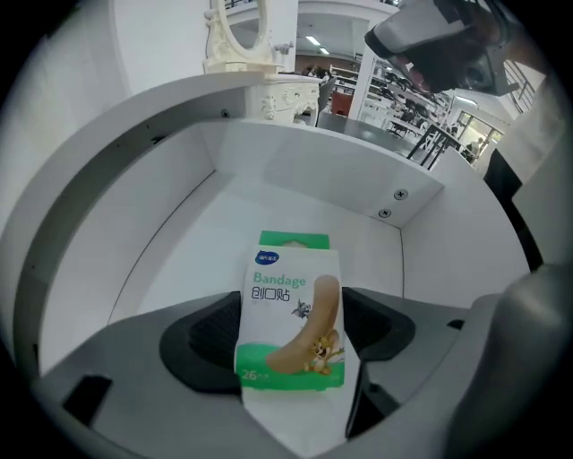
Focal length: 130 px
(1) The small green-and-white bandage box at (292, 313) and the surface at (204, 313): which is further from the camera? Answer in a sentence.
Solution: Between the small green-and-white bandage box at (292, 313) and the surface at (204, 313), the one lying at greater depth is the small green-and-white bandage box at (292, 313).
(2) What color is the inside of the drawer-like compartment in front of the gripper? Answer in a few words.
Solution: It is white.
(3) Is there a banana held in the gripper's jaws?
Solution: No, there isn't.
(4) Is the surface at (265, 316) in front of the surface at (203, 207), as seen from the camera? True or false?
Solution: True
(5) Camera distance of the surface at (167, 197)? Answer in a sentence.
Solution: By my estimate, the surface at (167, 197) is 5.3 in from the camera.
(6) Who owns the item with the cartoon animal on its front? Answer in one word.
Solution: Unknown
(7) How much further away from here is the surface at (333, 238) than the surface at (295, 135)? Answer in a sentence.
Solution: The depth of the surface at (333, 238) minus the depth of the surface at (295, 135) comes out to 0.9 in.
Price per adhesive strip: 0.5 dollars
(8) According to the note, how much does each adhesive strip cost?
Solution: Each adhesive strip costs 0.5 dollars.
